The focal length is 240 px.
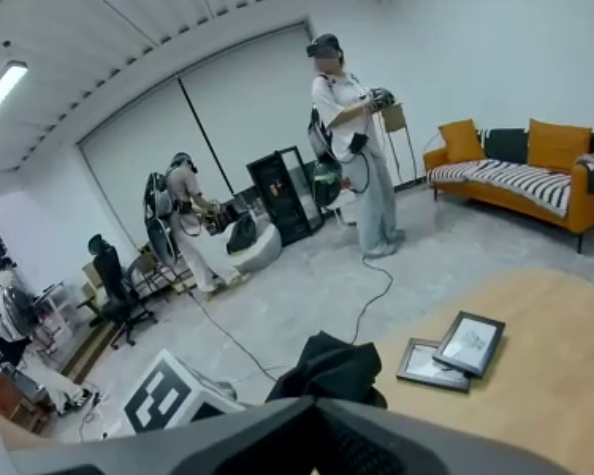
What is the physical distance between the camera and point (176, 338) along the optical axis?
6.154ft

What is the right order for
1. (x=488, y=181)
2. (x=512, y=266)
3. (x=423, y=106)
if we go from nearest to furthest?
(x=512, y=266) < (x=488, y=181) < (x=423, y=106)

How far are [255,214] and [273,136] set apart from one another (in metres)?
0.99

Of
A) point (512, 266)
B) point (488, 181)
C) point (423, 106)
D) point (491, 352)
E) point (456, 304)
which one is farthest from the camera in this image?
point (423, 106)

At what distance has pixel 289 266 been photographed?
223.5cm

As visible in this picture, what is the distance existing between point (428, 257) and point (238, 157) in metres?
2.50

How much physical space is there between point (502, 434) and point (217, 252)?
240.0 centimetres

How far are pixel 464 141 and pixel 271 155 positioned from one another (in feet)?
6.36

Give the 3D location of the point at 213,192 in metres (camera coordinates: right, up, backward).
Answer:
(-1.084, 0.600, -3.111)

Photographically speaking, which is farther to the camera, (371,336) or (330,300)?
(330,300)

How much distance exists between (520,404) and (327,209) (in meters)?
2.88

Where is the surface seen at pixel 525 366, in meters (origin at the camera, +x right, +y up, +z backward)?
(0.426, -0.222, -0.286)

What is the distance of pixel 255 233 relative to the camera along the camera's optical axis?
8.919 ft

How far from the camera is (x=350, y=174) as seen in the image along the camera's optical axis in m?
1.63

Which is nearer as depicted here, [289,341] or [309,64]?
[289,341]

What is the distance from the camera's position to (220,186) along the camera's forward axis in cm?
310.1

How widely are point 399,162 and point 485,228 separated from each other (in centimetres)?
170.2

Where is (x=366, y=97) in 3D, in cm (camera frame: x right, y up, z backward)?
(40.9, 88.9, -140.2)

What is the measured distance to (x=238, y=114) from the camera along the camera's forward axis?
2862mm

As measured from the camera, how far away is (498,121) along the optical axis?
1.73 m

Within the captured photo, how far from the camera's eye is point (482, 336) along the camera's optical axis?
37.2 centimetres

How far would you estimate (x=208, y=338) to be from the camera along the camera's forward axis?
5.476 feet

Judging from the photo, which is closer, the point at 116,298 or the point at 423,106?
the point at 116,298
